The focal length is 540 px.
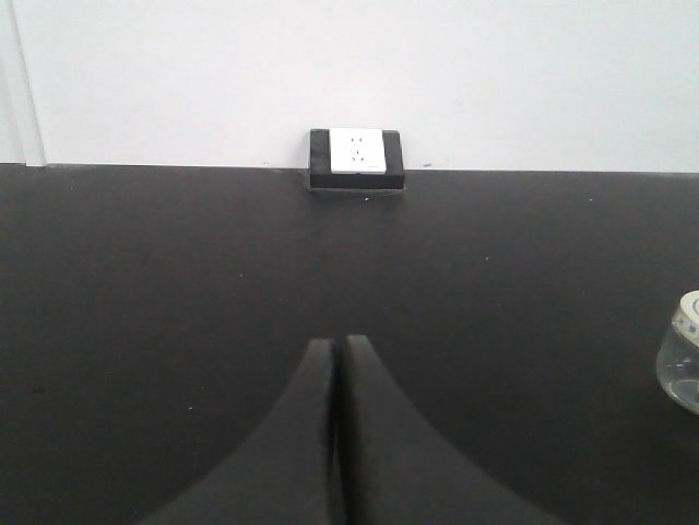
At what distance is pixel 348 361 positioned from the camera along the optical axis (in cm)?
10.4

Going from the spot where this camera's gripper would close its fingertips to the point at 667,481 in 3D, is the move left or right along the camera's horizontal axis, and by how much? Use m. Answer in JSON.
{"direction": "right", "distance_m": 0.232}

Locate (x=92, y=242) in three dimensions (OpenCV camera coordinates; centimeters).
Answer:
(-29.4, 0.5, 64.9)

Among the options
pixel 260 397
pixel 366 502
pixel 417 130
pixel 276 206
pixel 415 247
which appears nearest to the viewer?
pixel 366 502

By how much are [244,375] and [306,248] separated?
22.9cm

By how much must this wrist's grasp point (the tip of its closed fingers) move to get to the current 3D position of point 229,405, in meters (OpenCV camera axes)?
(-0.085, 0.102, 0.307)

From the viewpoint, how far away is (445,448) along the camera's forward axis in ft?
0.243

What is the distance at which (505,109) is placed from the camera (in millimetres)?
884

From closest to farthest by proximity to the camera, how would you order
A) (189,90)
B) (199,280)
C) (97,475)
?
(97,475)
(199,280)
(189,90)

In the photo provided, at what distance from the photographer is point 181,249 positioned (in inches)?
25.26

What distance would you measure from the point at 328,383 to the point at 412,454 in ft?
0.081

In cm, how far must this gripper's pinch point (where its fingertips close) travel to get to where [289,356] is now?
37.2

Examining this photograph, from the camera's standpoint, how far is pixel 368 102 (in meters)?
0.861

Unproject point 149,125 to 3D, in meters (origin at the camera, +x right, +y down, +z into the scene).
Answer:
(-0.297, -0.178, 0.853)

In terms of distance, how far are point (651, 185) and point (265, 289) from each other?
0.692 metres

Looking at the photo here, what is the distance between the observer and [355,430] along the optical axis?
85mm

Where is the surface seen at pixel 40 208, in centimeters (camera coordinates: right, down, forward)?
(-39.7, -4.0, 72.6)

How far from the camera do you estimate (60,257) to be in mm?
618

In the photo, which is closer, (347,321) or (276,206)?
(347,321)

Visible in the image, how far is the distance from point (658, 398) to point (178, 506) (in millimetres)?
496

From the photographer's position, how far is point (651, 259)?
2.202 feet

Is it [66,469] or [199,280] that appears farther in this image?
[199,280]

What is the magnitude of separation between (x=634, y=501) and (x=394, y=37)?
668mm

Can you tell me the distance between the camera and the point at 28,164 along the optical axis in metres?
0.862

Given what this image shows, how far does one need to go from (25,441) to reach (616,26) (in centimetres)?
91.6

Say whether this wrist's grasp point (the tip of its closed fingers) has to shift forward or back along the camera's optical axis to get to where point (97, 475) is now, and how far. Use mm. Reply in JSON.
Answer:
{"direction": "forward", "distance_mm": 246}

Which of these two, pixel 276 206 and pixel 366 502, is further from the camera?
pixel 276 206
